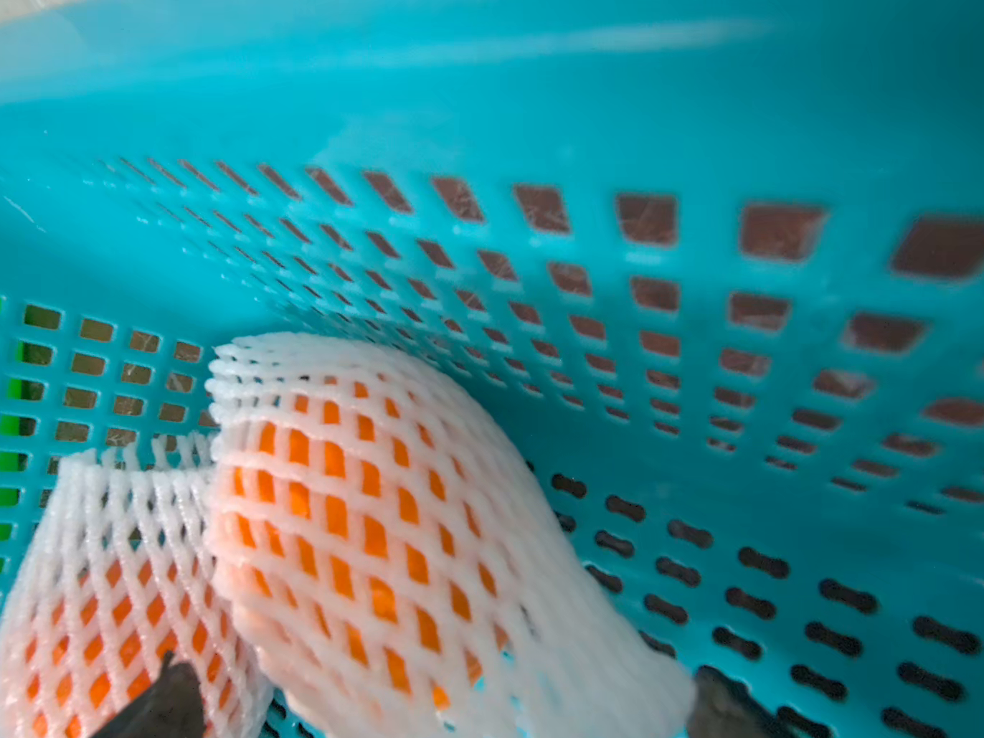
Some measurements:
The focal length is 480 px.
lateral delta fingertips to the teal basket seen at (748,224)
Estimate: 2.7 centimetres right.
